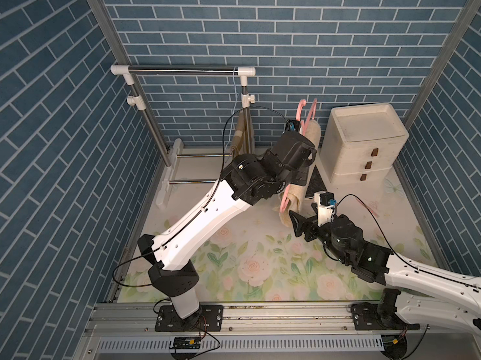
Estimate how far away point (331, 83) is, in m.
0.997
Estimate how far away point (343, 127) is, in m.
0.961
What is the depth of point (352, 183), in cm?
108.4
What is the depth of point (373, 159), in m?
0.979
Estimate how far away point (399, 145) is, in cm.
95.6
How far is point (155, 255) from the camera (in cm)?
41.4
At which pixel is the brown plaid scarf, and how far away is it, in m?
(245, 133), 0.939 m
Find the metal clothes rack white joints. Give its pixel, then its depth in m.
(171, 159), 1.129 m
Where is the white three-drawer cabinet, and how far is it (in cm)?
(361, 143), 90.9 cm
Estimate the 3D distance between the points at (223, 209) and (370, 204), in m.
0.805
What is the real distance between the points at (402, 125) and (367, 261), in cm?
63.4
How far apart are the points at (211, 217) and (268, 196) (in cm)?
10.7
